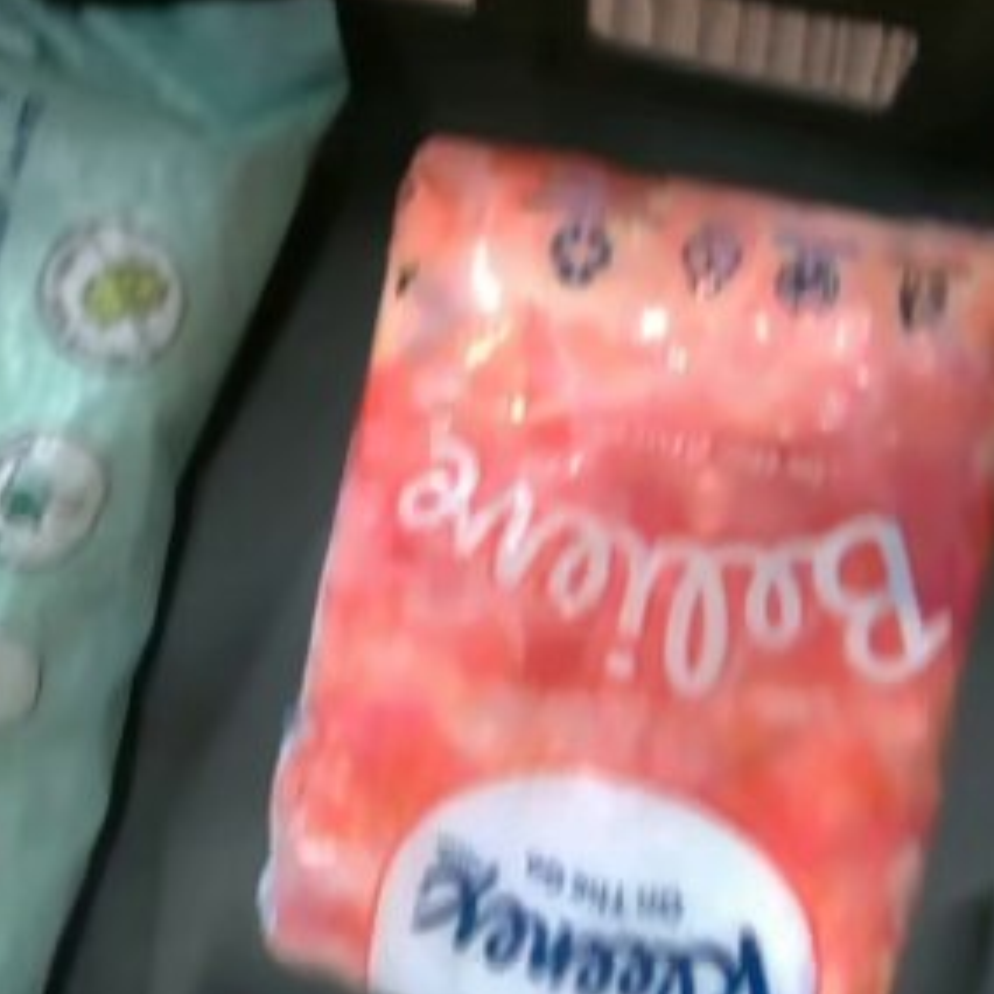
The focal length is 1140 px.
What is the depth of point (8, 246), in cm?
9.8
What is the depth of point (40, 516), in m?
0.101
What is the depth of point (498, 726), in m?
0.090
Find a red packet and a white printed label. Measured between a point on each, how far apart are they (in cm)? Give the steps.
Red packet: pixel (705, 372), depth: about 8.5 cm
White printed label: pixel (589, 918), depth: about 9.0 cm
Offset in the image plane: about 4.3 cm
Depth offset = 9.0 - 8.5 = 0.5 cm
Straight-line distance = sqrt(offset in the image plane^2 + depth offset^2) = sqrt(4.3^2 + 0.5^2) = 4.3 cm
